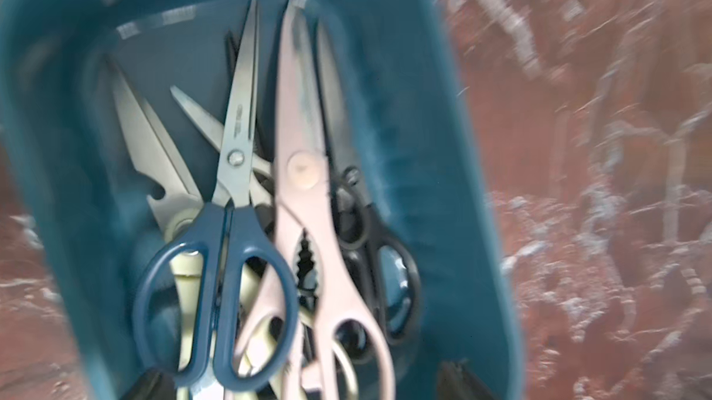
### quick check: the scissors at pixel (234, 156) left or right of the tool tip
Left, that's it.

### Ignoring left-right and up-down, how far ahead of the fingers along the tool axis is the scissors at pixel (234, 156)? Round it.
Still 10 cm.

